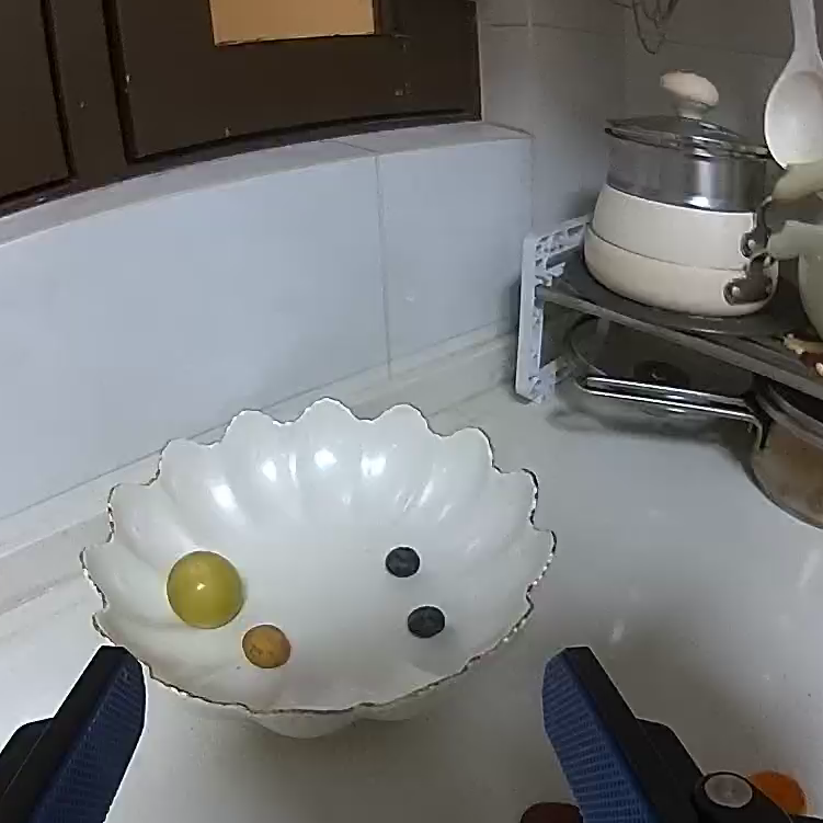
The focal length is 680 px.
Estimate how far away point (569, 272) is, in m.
0.548
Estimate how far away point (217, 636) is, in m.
0.405
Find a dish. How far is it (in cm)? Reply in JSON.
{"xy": [310, 504], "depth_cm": 50.1}
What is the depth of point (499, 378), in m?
0.656
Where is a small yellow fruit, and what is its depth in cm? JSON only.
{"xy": [269, 648], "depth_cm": 37.6}
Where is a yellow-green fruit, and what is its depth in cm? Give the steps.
Pixel: (207, 594)
Edge pixels: (205, 551), (205, 628)
Span in the image = 628 - 551 = 77 px
Actual span ~ 4.7 cm
Depth = focal length * actual span / span in the image = 680 * 4.7 / 77 = 41.5 cm
